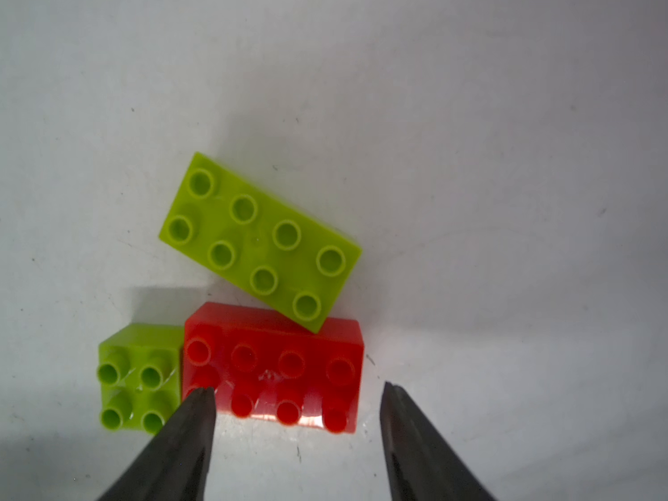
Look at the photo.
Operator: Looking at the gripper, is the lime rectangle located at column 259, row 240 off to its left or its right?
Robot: Left.
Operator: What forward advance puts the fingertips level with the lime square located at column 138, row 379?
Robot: 1.2 centimetres.
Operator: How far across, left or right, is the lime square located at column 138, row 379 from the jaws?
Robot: Left by 5.7 centimetres.
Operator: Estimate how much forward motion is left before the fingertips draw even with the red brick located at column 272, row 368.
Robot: 1.4 centimetres.
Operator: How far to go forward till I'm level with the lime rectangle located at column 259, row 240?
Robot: 2.9 centimetres.
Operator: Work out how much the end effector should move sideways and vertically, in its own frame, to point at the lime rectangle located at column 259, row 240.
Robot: Left by 1.4 centimetres, up by 3.9 centimetres.
